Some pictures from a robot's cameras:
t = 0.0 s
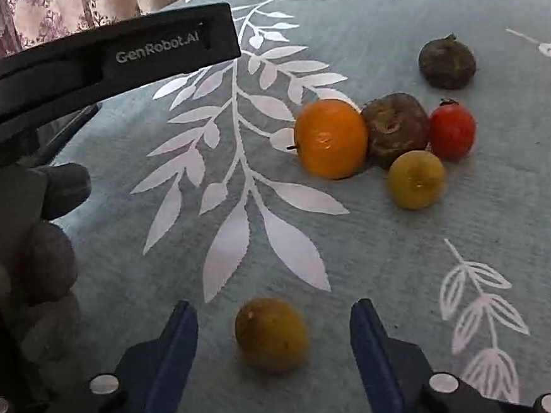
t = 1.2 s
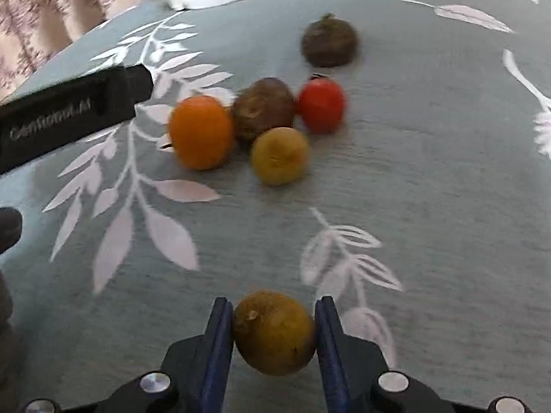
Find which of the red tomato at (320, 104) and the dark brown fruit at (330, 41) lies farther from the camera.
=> dark brown fruit
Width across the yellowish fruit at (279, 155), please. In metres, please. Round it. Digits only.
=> 0.03
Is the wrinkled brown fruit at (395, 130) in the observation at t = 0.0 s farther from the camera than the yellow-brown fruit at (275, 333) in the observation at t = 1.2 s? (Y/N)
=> Y
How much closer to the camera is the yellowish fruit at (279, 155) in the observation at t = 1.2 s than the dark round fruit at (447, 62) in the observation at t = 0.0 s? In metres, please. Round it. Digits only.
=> 0.05
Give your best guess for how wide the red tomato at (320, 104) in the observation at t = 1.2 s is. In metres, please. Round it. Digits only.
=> 0.03
